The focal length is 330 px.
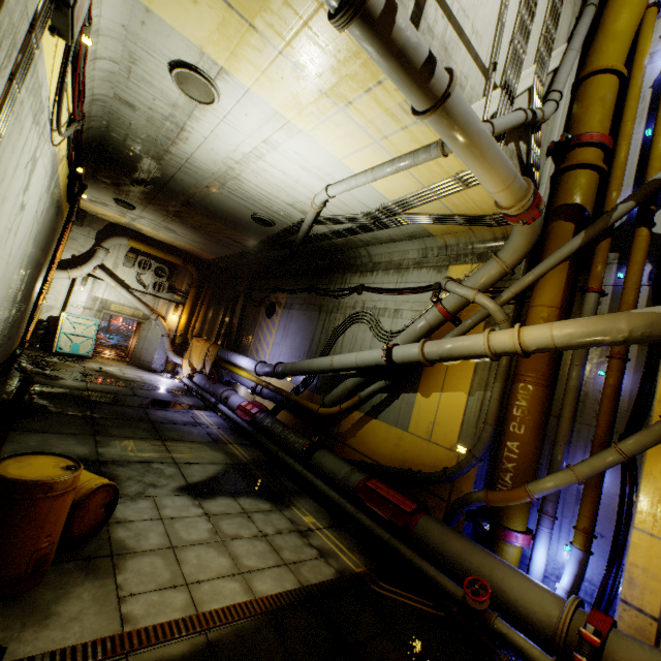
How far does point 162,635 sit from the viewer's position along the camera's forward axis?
336 cm

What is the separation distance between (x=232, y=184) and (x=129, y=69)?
3.48m

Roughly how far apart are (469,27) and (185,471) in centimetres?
971

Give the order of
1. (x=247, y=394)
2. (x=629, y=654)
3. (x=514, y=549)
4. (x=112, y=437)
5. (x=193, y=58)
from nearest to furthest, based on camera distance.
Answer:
(x=629, y=654) → (x=193, y=58) → (x=514, y=549) → (x=112, y=437) → (x=247, y=394)

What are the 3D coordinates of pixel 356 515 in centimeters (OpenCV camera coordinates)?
(54, 383, 682)

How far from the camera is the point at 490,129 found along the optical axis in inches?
202

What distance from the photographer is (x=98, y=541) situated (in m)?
4.43

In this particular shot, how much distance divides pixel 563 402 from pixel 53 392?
43.8ft

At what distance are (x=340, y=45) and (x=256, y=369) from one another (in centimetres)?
1033

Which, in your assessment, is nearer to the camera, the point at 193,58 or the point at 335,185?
the point at 193,58

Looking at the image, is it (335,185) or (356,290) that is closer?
(335,185)

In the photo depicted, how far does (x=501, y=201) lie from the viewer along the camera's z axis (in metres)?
5.73

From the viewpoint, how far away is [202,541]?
5.03m

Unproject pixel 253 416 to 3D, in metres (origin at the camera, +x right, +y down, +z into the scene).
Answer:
(-2.76, 3.09, 11.84)

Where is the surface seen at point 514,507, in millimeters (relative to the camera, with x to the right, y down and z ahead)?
(3384, 3251, 6066)

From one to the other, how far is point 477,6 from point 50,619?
9674mm

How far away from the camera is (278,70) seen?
5004mm

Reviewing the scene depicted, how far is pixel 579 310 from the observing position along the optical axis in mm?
6676

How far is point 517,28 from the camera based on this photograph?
5844 mm

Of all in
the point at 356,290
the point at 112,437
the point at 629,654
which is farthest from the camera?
the point at 356,290

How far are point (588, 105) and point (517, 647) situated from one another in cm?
970

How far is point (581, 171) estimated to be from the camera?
672cm
